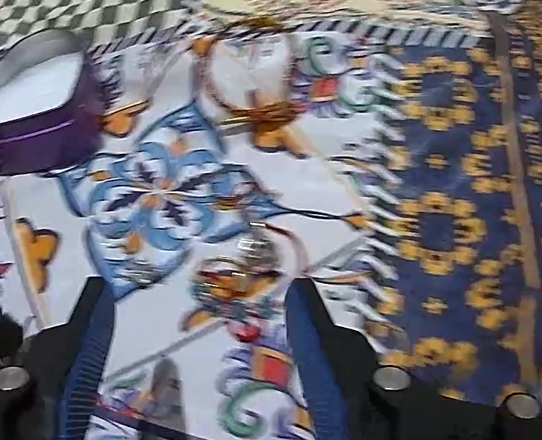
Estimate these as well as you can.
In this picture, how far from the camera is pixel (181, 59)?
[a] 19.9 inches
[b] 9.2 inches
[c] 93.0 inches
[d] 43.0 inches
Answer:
[b] 9.2 inches
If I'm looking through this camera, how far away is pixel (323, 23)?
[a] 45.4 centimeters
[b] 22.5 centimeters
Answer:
[b] 22.5 centimeters
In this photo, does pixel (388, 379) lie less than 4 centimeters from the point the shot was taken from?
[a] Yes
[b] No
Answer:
[b] No
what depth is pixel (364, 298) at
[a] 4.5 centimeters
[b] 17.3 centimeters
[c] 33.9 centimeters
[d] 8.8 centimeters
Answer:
[b] 17.3 centimeters
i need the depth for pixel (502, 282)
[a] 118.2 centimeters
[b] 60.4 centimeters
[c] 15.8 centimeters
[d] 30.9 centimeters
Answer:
[c] 15.8 centimeters
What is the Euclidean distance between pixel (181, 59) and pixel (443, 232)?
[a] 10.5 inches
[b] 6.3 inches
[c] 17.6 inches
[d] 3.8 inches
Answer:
[b] 6.3 inches
